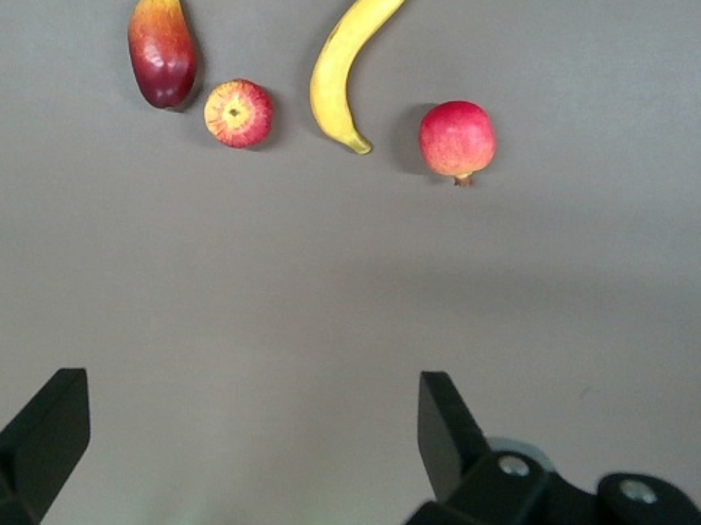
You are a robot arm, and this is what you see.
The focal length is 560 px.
To be in the horizontal centre of the wrist-camera image, the apple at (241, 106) would need to be nudged to the right.
from the camera's view, the red fruit at (455, 130) is, relative to the apple, on the right.
